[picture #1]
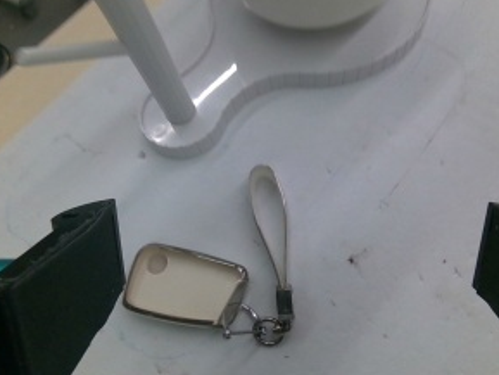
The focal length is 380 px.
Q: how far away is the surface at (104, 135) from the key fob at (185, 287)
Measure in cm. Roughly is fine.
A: 13 centimeters
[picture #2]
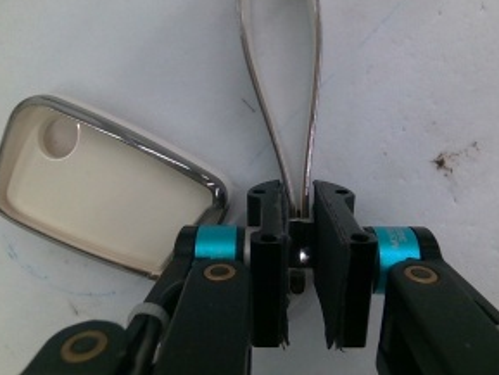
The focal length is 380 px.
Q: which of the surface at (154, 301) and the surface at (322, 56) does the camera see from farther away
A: The surface at (322, 56)
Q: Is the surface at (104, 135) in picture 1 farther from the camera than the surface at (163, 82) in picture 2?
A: Yes
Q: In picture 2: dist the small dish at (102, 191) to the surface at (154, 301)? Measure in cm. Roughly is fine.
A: 6 centimeters
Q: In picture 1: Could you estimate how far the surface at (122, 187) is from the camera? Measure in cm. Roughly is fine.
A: 25 centimeters
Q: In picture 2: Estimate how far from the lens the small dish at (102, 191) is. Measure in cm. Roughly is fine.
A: 12 centimeters
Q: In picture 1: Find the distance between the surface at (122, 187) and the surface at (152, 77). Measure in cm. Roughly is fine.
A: 8 centimeters
